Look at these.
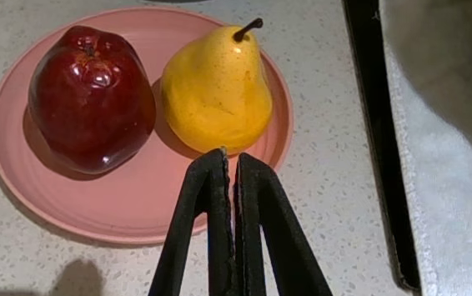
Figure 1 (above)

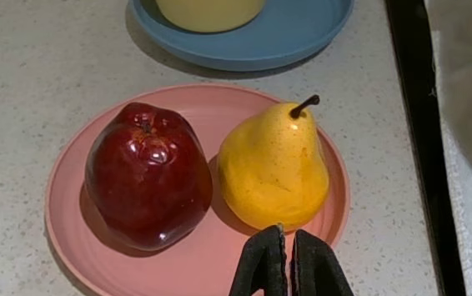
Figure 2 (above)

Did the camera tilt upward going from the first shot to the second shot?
Yes

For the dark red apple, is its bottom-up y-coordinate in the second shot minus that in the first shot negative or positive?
Negative

